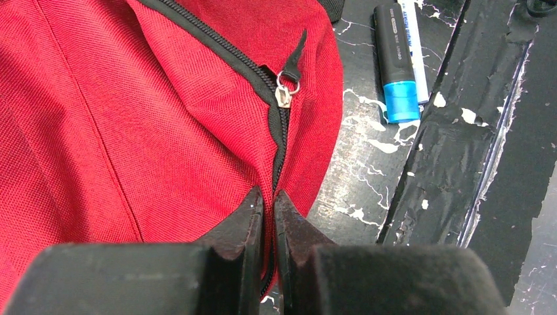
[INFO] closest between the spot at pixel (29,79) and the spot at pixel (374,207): the spot at pixel (29,79)
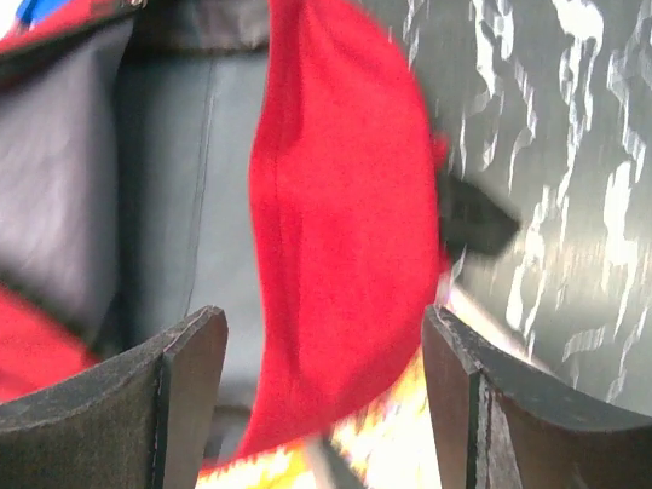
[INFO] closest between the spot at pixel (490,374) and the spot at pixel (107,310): the spot at pixel (490,374)
